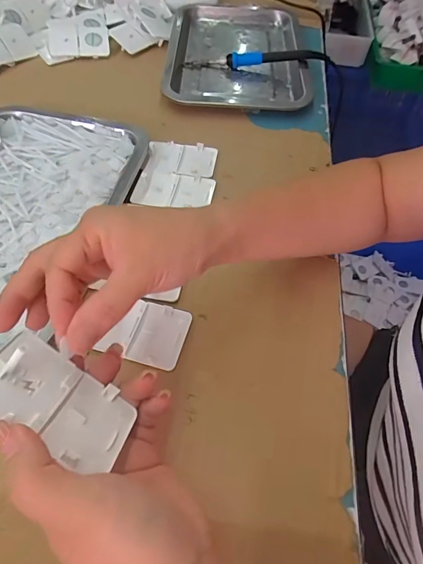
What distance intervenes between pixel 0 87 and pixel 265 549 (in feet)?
2.041

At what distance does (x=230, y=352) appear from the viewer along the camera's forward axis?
332 mm

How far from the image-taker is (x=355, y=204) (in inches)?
12.96

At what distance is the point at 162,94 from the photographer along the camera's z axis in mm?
498

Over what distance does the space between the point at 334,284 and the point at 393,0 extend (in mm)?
1573

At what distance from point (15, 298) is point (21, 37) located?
53.5 centimetres

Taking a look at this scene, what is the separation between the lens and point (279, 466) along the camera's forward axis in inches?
11.26

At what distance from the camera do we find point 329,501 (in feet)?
0.896

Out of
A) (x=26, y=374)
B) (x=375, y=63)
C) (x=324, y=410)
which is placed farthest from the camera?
(x=375, y=63)

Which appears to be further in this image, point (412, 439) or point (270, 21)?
point (270, 21)

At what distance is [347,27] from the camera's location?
1.534m

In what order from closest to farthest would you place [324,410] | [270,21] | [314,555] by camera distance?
[314,555], [324,410], [270,21]

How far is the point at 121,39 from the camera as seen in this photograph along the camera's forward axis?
580mm

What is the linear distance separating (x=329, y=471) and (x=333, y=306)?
133 mm

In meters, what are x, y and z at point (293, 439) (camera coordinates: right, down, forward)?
(0.061, 0.115, 0.295)

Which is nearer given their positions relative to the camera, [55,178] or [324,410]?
[324,410]

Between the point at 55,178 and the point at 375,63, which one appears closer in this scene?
the point at 55,178

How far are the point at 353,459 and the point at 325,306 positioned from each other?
124 millimetres

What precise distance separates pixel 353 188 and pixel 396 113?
1.406m

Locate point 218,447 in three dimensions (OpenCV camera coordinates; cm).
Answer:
(0.6, 11.8, 29.2)

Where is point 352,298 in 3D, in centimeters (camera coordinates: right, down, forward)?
(39.7, 4.3, 107.0)

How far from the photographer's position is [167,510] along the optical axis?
20.2 cm

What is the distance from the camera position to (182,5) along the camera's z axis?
64.7 centimetres
